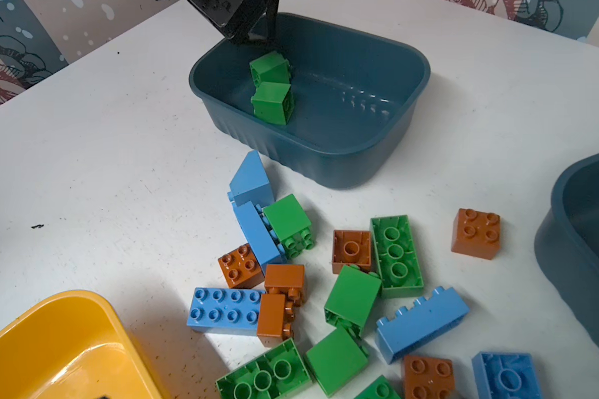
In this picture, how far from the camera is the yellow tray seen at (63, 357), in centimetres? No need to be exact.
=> 29 cm
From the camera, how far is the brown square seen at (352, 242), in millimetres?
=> 294 mm
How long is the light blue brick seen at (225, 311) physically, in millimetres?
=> 59 mm
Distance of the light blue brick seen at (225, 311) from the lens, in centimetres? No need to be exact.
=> 28 cm
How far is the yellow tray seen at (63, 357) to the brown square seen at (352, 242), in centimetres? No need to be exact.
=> 26 cm
